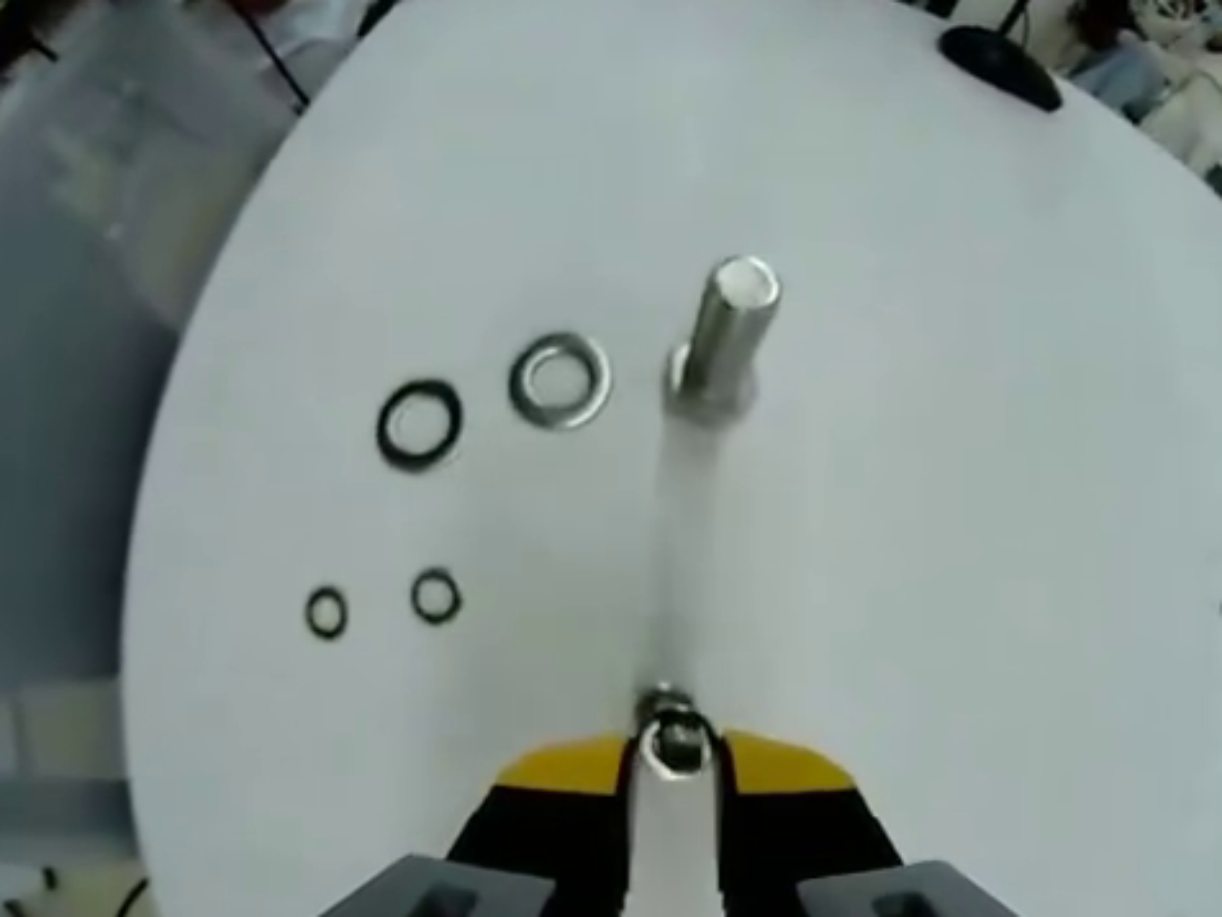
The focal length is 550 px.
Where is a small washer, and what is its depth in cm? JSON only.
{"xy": [555, 417], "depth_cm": 18.0}
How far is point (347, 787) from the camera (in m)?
0.150
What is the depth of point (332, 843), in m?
0.145
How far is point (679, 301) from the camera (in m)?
0.192
